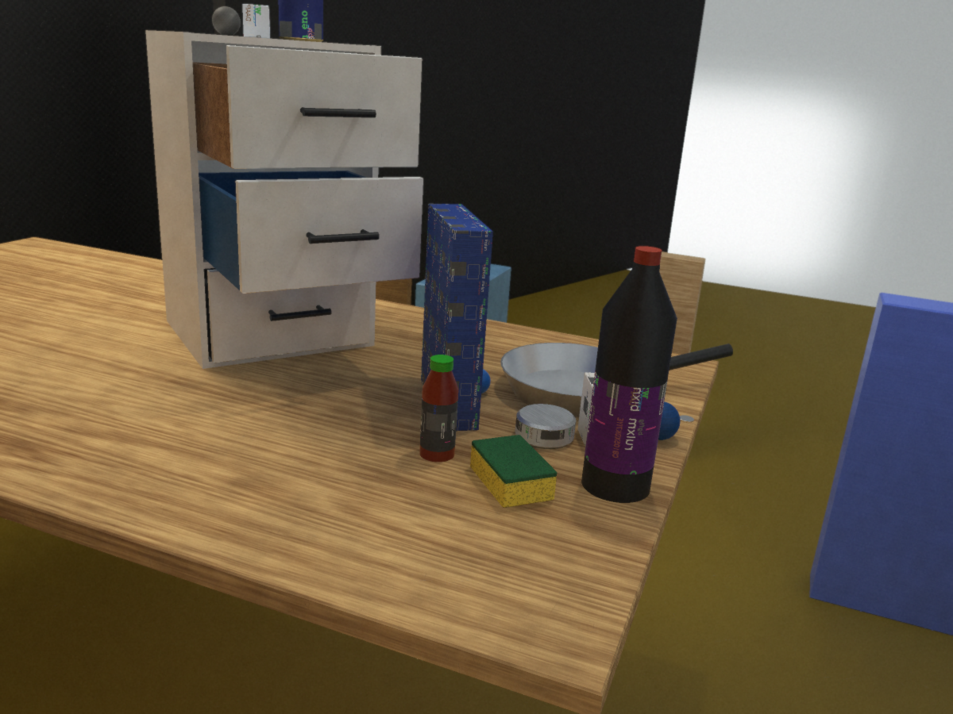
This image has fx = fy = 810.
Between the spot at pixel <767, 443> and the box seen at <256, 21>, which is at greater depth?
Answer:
The spot at pixel <767, 443>
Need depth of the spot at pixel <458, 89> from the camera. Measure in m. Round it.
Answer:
About 4.0 m
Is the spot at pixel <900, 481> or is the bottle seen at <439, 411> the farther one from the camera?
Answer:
The spot at pixel <900, 481>
